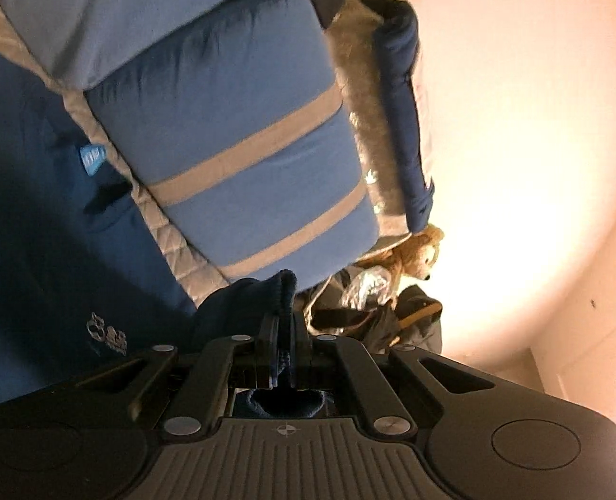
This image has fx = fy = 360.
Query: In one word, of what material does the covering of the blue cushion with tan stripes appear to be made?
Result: Fabric
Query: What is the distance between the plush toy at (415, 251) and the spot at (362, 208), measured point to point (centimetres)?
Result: Around 47.1 centimetres
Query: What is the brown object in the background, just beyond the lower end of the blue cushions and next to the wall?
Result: A teddy bear
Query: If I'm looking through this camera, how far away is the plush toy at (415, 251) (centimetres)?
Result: Around 108.2 centimetres
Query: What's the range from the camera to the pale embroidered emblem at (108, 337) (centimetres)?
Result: Around 31.0 centimetres
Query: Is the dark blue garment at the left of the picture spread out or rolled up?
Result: The garment is spread out.
